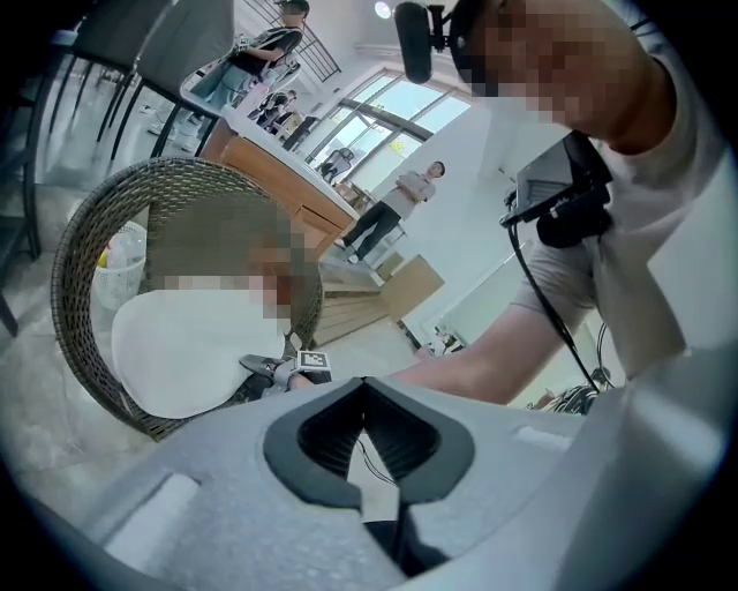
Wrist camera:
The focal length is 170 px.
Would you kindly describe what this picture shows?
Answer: A tilted fisheye view past a gripper shows a person with head-mounted gear leaning in close beside a round woven chair with a white pad, with a counter, large windows and other people in the background.
Looking at this photo, what's the depth of the surface at x=369, y=304? Answer in m. Use a full sentence.
Answer: From where the picture was taken, the surface at x=369, y=304 is about 2.21 m away.
Quick one: depth of the long wooden counter at x=276, y=174? Answer in m. Use a full sentence.
Answer: From the lens, the long wooden counter at x=276, y=174 is about 0.39 m away.
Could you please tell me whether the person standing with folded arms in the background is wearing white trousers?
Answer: No, the trousers are dark.
Depth estimate for the surface at x=392, y=136, please. Answer in m. Use a full sentence.
Answer: Looking through the camera, the surface at x=392, y=136 is about 3.30 m away.
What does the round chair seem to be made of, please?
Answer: Woven wicker or rattan
Any idea how far the long wooden counter at x=276, y=174 is from the surface at x=288, y=326? Answer in m. Use a full sentence.
Answer: The direct distance between the long wooden counter at x=276, y=174 and the surface at x=288, y=326 works out to 0.44 m.
